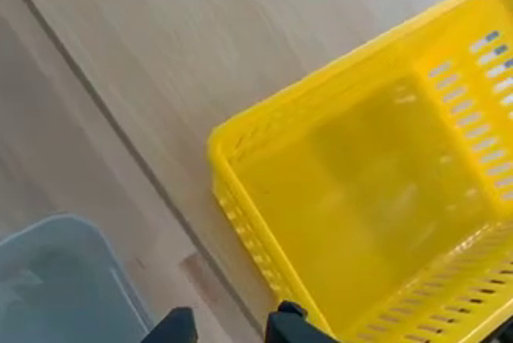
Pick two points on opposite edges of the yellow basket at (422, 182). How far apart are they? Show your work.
Actual size ~ 11.5 cm
Edge pixels: (344, 57), (503, 319)
Size in the image = sqrt((503 - 344)**2 + (319 - 57)**2) = 306 px
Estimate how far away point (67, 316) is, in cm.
35.1
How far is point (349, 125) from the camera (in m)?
0.247
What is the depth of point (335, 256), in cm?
23.8
